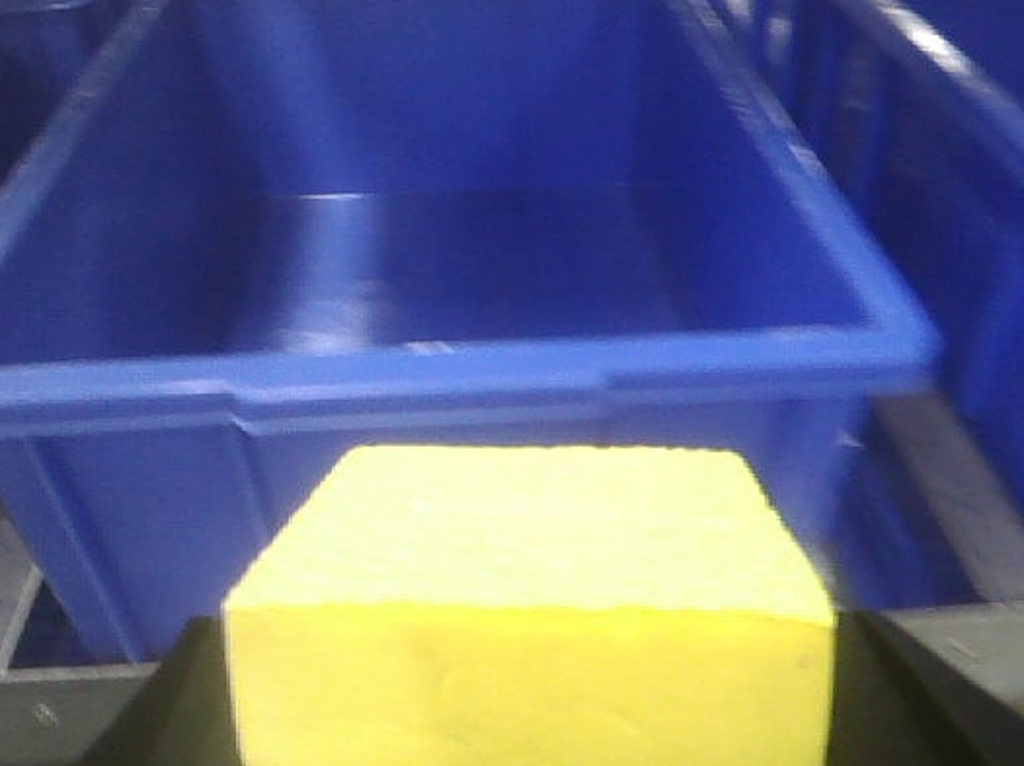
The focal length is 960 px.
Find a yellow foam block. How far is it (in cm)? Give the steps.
Pixel: (529, 673)
Endpoints: (233, 682), (829, 682)
Span in the image = 829 - 233 = 596 px
Actual span ~ 5.1 cm
Distance = focal length * actual span / span in the image = 960 * 5.1 / 596 = 8.2 cm
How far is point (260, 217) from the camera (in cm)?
73.1
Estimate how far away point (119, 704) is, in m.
0.393
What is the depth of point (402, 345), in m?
0.607
